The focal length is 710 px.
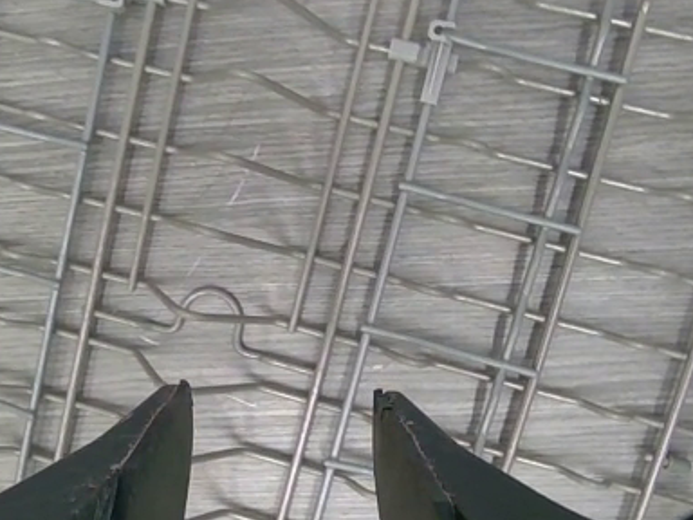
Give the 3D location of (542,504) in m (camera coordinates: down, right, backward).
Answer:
(0.030, 0.024, -0.085)

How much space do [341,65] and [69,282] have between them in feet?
0.48

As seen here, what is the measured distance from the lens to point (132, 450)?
0.10m

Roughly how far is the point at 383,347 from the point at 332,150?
8.3 centimetres

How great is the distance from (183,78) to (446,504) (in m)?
0.25

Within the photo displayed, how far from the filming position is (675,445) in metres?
0.29

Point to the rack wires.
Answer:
(435,159)

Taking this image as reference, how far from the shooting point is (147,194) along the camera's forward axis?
291 millimetres

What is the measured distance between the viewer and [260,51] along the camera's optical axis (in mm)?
291

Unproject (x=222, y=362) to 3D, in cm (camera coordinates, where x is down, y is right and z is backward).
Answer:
(4.3, -5.3, -29.6)

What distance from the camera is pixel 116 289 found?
11.65 inches

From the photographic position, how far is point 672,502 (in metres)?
0.29

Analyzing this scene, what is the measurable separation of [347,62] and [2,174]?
15.2cm

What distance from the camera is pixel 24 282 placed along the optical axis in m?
0.30

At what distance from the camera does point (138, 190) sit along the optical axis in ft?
0.97
